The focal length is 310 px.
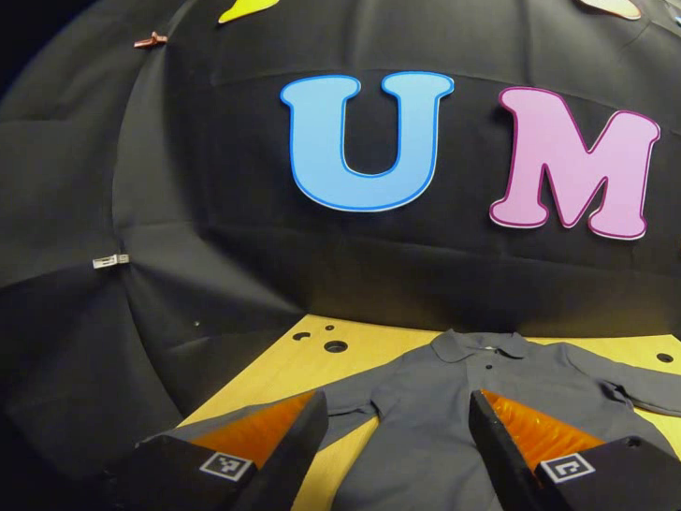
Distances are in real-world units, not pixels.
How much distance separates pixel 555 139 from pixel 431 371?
0.56 meters

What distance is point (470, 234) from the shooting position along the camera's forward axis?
1.752ft

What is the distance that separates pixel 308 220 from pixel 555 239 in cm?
51.3

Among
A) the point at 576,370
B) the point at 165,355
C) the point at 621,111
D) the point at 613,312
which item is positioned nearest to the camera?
the point at 621,111

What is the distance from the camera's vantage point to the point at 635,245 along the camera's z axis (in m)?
0.40

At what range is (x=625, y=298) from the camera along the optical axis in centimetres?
45.9

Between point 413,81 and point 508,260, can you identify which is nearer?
point 413,81

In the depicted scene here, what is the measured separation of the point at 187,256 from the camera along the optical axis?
2.408ft

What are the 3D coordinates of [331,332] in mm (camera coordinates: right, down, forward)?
(-27, 219, 733)

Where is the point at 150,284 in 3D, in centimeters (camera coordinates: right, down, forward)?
(-50.8, 8.1, 67.2)

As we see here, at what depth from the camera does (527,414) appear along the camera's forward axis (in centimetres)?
9.7

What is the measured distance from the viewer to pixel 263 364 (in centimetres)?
58.6

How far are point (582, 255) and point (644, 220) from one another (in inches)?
7.08

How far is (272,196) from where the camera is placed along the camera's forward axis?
63.6cm

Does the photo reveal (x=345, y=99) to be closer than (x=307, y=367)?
Yes

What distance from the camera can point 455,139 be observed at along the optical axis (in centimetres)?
46.9

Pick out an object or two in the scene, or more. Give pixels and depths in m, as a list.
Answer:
- black cloth wall (456, 274): 0.590 m
- grey shirt (447, 443): 0.319 m

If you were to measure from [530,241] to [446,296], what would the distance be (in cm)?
23.1
